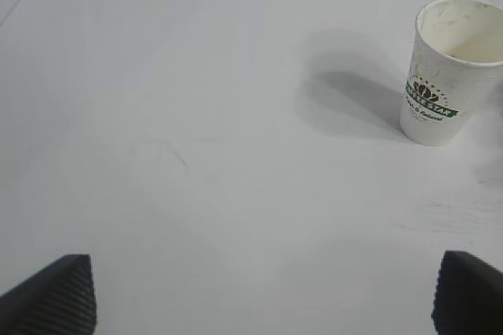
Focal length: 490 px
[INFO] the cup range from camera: 45.5 cm
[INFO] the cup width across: 7.6 cm
